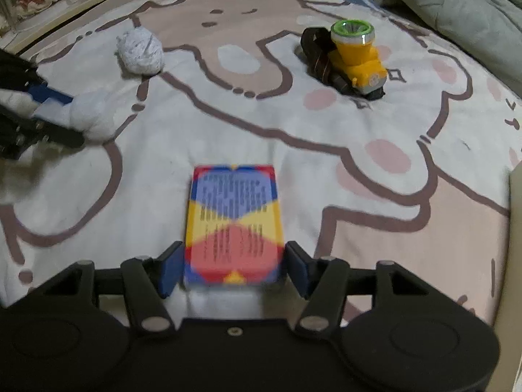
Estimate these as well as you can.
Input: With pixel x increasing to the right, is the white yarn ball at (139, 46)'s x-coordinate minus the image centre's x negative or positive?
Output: Negative
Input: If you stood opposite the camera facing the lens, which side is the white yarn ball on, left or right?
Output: Right
